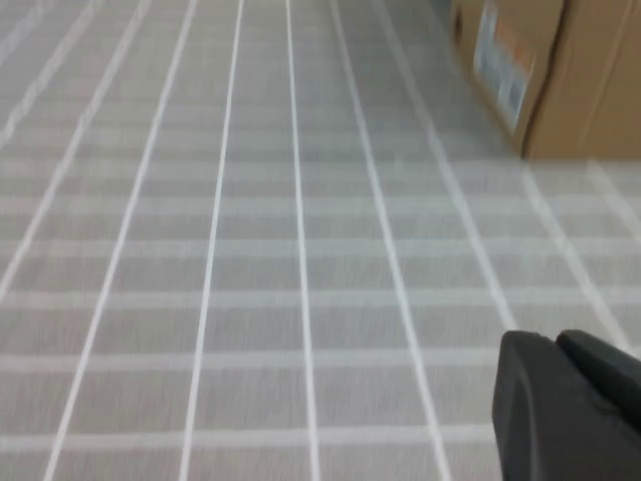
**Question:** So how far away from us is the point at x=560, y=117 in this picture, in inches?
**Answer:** Maybe 15.0 inches.

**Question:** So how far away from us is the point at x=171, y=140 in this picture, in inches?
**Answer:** Maybe 16.3 inches.

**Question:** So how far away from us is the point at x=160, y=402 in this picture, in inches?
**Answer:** Maybe 10.1 inches.

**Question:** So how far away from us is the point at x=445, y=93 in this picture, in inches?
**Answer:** Maybe 19.0 inches.

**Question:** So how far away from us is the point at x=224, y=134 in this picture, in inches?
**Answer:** Maybe 16.7 inches.

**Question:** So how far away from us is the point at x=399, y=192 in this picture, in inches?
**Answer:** Maybe 14.8 inches.

